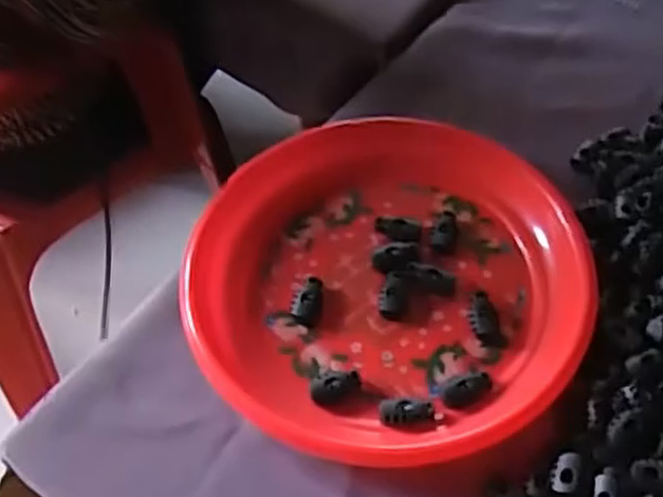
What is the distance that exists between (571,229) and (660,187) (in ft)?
0.192

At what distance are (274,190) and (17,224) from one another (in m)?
0.404

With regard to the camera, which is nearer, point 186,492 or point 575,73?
point 186,492

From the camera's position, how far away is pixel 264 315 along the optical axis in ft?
1.540

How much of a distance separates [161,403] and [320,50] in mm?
326

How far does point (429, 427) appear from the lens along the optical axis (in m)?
0.422

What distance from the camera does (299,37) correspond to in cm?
64.0

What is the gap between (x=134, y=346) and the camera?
45.8 centimetres

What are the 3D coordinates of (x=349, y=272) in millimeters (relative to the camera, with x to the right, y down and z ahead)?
(11, 14, 479)

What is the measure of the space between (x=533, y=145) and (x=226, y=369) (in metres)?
0.261

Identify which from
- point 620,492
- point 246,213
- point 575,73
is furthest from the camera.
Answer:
point 575,73

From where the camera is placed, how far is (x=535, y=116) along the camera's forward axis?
55.5 centimetres

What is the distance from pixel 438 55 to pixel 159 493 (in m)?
0.372

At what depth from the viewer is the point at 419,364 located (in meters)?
0.445

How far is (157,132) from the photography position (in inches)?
34.09

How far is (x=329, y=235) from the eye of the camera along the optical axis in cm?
50.1

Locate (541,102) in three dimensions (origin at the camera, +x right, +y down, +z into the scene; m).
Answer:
(0.150, -0.105, 0.562)

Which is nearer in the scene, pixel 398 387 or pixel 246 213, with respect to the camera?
pixel 398 387

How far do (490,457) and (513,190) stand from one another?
169 mm

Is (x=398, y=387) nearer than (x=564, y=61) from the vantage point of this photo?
Yes

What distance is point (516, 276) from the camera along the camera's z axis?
475 mm

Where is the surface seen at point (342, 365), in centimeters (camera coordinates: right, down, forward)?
(0.6, 6.6, 44.9)

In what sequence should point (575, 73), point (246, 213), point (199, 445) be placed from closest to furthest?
1. point (199, 445)
2. point (246, 213)
3. point (575, 73)
